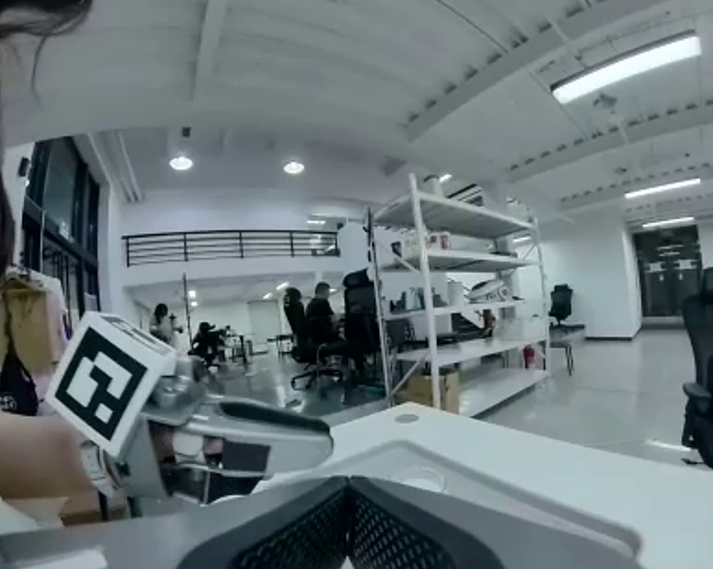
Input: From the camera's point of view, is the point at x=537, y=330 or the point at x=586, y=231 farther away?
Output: the point at x=586, y=231
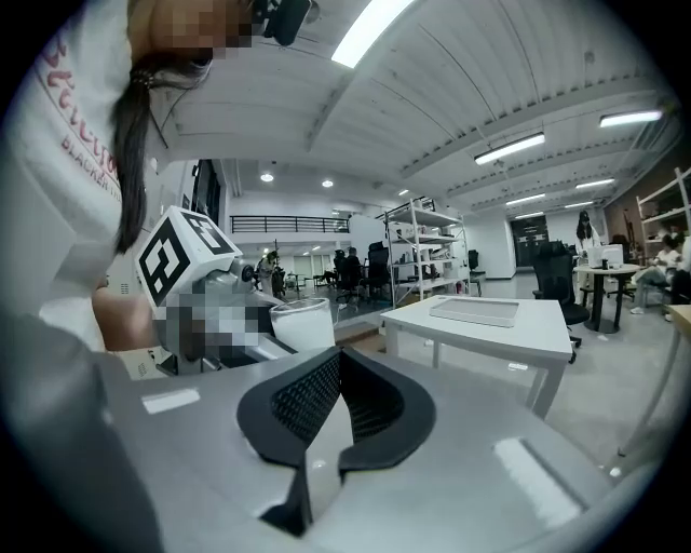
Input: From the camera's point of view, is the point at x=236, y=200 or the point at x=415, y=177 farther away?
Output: the point at x=236, y=200
